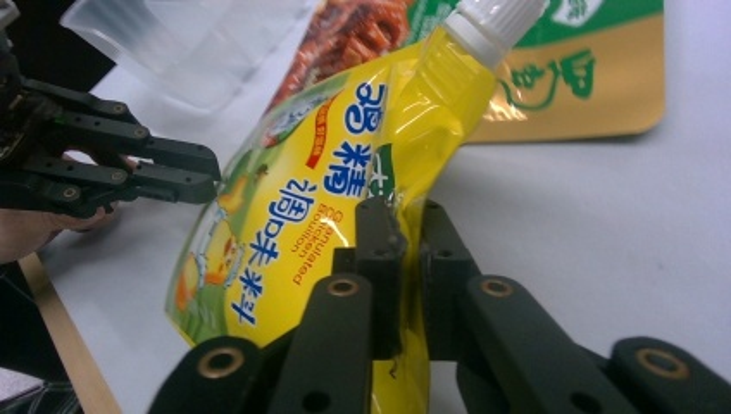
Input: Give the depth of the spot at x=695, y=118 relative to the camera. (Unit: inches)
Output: Looks like 5.7 inches.
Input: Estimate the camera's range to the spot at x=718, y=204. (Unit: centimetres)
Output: Its depth is about 12.9 centimetres.
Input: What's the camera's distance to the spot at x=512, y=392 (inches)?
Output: Approximately 2.0 inches.
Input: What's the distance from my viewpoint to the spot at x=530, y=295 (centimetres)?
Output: About 6.9 centimetres from the camera.
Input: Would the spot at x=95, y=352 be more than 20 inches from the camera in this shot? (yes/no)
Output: No
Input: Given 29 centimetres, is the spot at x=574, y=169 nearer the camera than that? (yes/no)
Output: Yes
